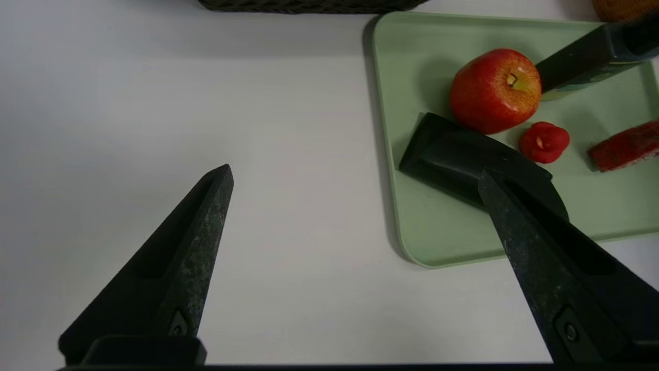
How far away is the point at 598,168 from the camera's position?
381mm

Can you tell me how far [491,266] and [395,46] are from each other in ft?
0.828

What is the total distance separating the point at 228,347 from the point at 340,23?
32.8cm

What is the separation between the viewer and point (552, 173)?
0.373m

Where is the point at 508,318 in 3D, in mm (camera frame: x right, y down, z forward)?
(184, 134, 336)

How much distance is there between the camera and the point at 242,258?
289 millimetres

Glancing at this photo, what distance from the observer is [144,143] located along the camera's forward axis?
0.286 meters

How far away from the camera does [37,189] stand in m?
0.263

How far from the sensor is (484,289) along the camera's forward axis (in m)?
0.335

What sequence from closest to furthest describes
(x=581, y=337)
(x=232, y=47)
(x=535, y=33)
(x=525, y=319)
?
(x=581, y=337)
(x=232, y=47)
(x=525, y=319)
(x=535, y=33)

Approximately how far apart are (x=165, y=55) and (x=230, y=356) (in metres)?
0.271

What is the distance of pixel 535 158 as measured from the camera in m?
0.356

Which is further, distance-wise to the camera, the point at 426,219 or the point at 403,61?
the point at 403,61

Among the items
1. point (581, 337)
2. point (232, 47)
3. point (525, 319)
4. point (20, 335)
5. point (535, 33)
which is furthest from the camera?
point (535, 33)

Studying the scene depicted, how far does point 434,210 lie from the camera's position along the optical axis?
334 millimetres

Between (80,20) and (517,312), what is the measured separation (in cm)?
50.0

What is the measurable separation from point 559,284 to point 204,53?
0.325m

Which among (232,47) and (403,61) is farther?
(403,61)

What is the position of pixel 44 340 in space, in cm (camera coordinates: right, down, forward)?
(-21.5, 11.5, 24.8)

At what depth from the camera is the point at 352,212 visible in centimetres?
31.8

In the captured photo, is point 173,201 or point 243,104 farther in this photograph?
point 243,104

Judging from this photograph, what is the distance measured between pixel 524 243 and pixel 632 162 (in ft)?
1.235

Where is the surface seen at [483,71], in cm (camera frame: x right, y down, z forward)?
(13.7, -10.3, 29.3)
